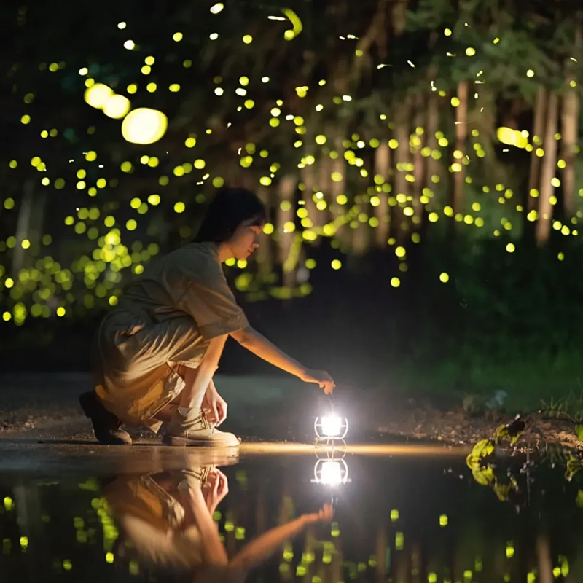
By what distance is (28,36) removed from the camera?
1052 cm

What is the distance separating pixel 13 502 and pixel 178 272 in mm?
2320

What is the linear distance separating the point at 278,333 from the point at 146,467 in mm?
7676

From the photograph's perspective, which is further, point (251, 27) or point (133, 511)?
point (251, 27)

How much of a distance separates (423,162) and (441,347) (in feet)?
11.2

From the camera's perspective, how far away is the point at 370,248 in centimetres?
1177

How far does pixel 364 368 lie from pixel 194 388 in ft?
19.6

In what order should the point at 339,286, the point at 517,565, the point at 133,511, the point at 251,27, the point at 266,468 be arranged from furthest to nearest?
1. the point at 339,286
2. the point at 251,27
3. the point at 266,468
4. the point at 133,511
5. the point at 517,565

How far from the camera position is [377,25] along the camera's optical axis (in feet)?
32.6

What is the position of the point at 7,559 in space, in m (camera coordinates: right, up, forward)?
(-0.95, -0.90, 4.50)

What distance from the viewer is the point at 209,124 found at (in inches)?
388

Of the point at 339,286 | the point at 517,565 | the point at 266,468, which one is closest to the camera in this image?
the point at 517,565

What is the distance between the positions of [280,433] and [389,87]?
2.85m

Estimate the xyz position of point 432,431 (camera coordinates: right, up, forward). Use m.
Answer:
(0.94, -0.93, 8.91)

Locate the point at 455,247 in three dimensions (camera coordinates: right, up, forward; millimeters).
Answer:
(1507, 404, 12305)

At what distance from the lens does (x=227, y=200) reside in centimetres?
776

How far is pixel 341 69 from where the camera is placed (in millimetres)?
10031

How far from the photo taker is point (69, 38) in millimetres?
10258

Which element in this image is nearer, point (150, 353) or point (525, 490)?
point (525, 490)

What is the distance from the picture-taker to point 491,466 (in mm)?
7027

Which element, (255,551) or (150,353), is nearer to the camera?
(255,551)

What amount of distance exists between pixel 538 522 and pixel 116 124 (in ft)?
19.2

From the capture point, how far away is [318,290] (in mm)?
14047
